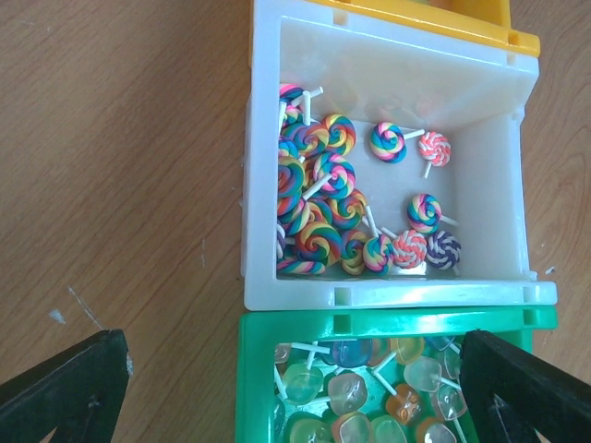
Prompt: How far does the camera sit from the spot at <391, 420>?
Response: Roughly 0.208 metres.

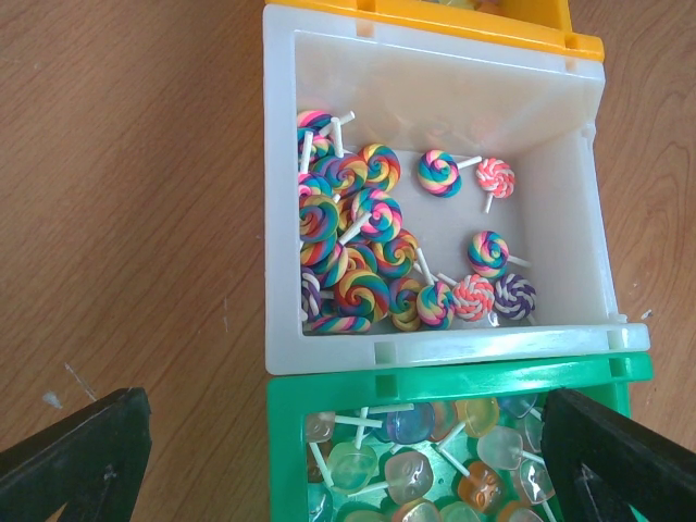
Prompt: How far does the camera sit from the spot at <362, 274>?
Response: Roughly 0.184 metres.

